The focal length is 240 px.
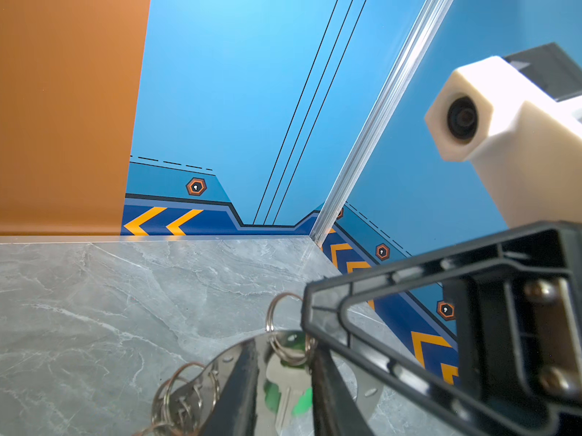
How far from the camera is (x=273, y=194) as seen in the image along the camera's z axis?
69.3 centimetres

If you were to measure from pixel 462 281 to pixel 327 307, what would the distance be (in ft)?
0.178

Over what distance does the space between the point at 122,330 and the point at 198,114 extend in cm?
36.9

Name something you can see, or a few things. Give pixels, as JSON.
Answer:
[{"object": "green-tagged key", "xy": [284, 376]}]

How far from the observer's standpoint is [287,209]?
75.8 centimetres

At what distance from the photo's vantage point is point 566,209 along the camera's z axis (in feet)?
0.301

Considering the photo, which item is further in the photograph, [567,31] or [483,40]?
[483,40]

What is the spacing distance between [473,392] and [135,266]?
502mm

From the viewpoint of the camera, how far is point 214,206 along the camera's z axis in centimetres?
60.9

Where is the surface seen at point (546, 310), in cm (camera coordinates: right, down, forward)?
(7.2, 2.4, 7.2)

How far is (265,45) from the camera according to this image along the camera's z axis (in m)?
0.467

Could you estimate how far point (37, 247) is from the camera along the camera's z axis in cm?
39.3

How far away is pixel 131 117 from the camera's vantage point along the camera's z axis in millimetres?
416

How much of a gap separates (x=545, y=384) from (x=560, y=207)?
0.061 metres

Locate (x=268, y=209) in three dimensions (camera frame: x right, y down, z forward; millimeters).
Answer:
(-67, -24, 717)

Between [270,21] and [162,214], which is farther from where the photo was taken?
[162,214]

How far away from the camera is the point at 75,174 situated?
41.7 cm

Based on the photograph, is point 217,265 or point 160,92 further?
point 217,265
